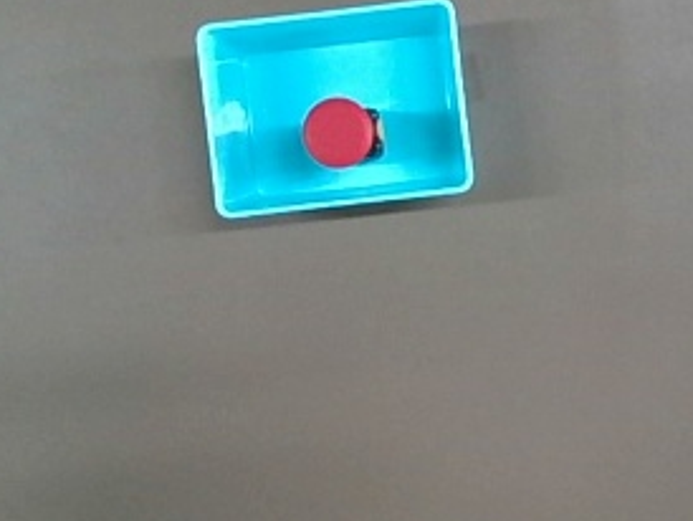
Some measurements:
Need depth of the point at (502, 502) from the camera. Answer in a sentence. Relative to the camera, the point at (502, 502) sits at a depth of 62.8 centimetres.
What's the length of the vector from the point at (165, 476) to the point at (674, 486)? Answer in a sentence. The straight-line distance between the point at (165, 476) and the point at (674, 486) is 32.5 centimetres.
Along the viewing direction, how far away is the point at (671, 11)? Answer in a sentence. The point at (671, 11) appears at a camera distance of 58.2 centimetres.
Estimate the camera's range to the point at (276, 135). Answer in a sentence. The point at (276, 135) is at a depth of 62.4 centimetres.
is the point at (674, 486) further away than 100 centimetres from cam no
Estimate depth: the point at (64, 294). Answer in a sentence. The point at (64, 294) is at a depth of 64.7 centimetres.
What's the as-the-crow-flies distance from the point at (276, 135) to the point at (64, 294)? Answer in a sentence. A straight line from the point at (276, 135) to the point at (64, 294) would be 16.9 centimetres long.
Judge whether the point at (165, 476) lies more than 110 centimetres away from the camera. no
